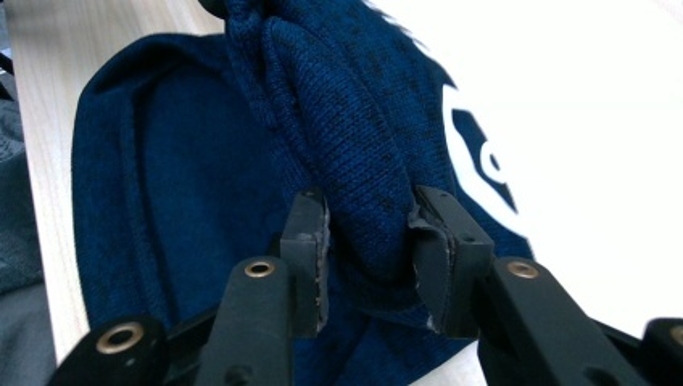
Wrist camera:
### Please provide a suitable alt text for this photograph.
A black robotic gripper holds a piece of dark blue fabric over a table.

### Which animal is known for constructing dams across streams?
The beaver

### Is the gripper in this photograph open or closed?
Closed around the fabric

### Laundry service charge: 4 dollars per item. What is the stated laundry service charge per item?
The stated laundry service charge is 4 dollars per item.

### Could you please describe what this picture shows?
The picture shows two black gripper jaws pinching a fold of dark blue knitted fabric, which lies on a white surface with a light wood-coloured edge.

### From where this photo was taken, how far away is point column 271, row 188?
Maybe 0.19 meters.

